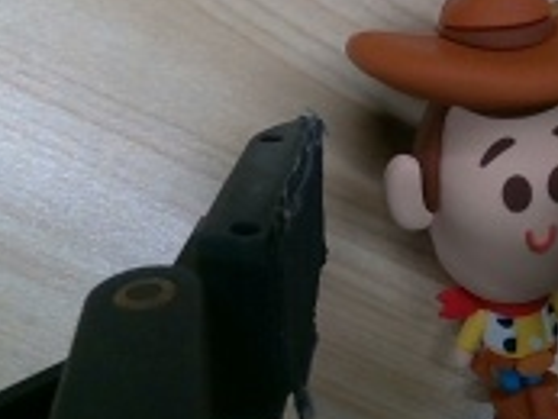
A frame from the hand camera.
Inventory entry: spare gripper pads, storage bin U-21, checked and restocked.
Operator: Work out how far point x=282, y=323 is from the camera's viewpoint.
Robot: 0.075 m.
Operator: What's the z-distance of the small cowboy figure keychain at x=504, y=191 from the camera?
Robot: 0.081 m.
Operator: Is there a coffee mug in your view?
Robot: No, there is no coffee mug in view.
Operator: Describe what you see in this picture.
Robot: A dark gripper finger with a rough edge reaches over a pale wood-grain surface, next to a toy cowboy figure in a brown hat.
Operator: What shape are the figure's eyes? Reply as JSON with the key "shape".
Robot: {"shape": "oval"}
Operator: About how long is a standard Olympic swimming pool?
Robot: 50 metres
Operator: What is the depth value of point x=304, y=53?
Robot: 0.112 m.
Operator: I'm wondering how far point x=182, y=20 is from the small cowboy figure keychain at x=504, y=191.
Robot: 0.060 m.
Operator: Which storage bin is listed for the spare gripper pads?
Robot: Bin U-21
